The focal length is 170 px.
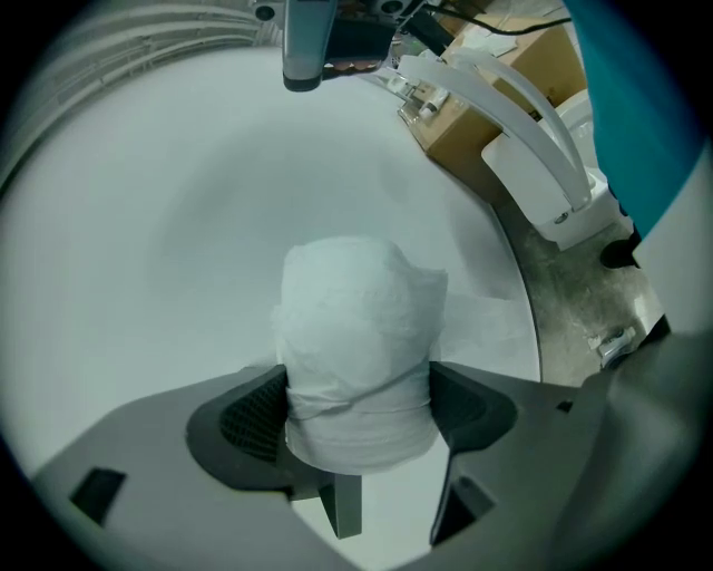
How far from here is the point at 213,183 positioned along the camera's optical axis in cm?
20.7

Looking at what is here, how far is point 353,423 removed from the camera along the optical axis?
0.06m

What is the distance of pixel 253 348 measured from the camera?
0.15 metres

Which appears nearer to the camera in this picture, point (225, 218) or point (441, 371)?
point (441, 371)

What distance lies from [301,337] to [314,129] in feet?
1.66

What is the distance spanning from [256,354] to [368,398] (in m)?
0.15

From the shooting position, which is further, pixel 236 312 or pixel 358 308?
pixel 236 312

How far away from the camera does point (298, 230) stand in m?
0.22

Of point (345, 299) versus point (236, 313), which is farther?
point (236, 313)

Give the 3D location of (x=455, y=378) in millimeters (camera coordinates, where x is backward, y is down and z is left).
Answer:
(-58, 39, -40)

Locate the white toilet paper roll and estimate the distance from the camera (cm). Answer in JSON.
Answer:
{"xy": [357, 318], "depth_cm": 6.9}

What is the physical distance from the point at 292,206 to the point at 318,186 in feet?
0.21

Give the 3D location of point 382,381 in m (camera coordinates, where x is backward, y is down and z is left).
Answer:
(-0.061, 0.039, -0.010)

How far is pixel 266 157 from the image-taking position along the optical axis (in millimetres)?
257

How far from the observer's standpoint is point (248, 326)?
0.16m

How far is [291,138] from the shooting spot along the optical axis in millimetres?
297

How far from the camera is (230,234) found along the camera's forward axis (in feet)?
0.62
